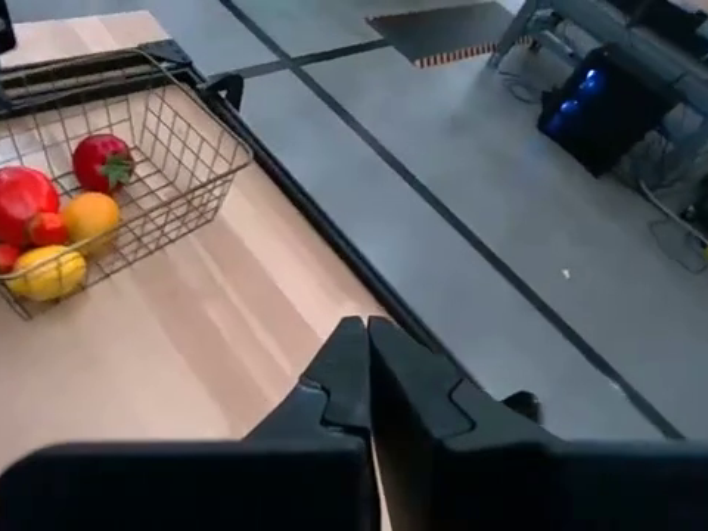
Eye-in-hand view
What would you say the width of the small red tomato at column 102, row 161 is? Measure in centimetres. The small red tomato at column 102, row 161: about 6.6 cm.
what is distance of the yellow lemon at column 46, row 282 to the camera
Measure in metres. Looks like 0.462 m.
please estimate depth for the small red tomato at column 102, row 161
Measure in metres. It's 0.546 m away.
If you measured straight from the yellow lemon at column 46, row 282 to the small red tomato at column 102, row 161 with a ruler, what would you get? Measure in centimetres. I'd say 16.0 cm.
